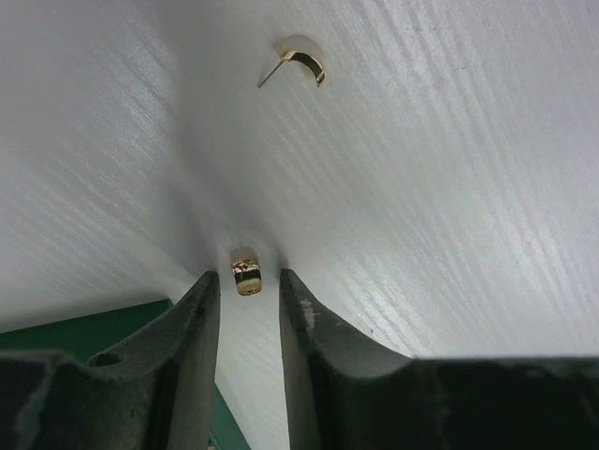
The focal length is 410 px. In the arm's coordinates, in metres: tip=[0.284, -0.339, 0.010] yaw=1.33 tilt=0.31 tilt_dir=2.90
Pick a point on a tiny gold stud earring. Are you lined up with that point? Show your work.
Tiny gold stud earring: pixel (245, 267)
Spot straight below the gripper: (248, 276)
Gap right in the picture: about -0.001 m
Gap up in the picture: about 0.006 m
Picture right, in the arm's axes = (cos(yaw), sin(yaw)) = (cos(1.33), sin(1.33)) = (0.238, 0.971)
Picture up, in the arm's axes = (-sin(yaw), cos(yaw)) = (-0.971, 0.238)
Move = gap right * picture right + gap up * picture up = -0.001 * (0.238, 0.971) + 0.006 * (-0.971, 0.238) = (-0.006, 0.000) m
Goal = tip + move = (0.284, -0.339) + (-0.006, 0.000) = (0.278, -0.339) m
Distance to move = sqrt((-0.006)^2 + 0.000^2) = 0.006 m
Lined up (within 0.02 m)? 0.006 < 0.02, so yes
